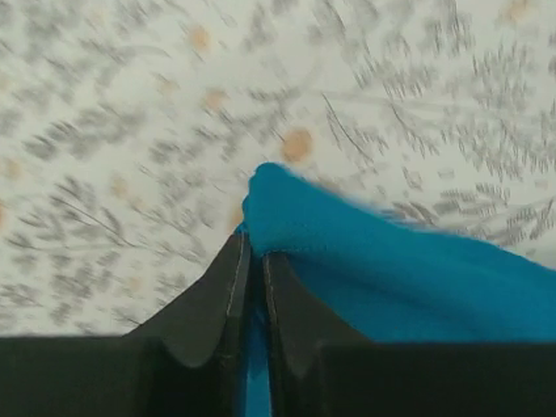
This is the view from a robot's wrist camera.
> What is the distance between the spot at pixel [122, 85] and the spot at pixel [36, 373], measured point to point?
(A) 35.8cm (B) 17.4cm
(A) 35.8cm
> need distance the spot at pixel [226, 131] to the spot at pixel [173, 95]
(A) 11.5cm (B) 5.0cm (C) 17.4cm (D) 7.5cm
(B) 5.0cm
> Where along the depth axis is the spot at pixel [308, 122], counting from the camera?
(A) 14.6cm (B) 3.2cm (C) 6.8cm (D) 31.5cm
(D) 31.5cm
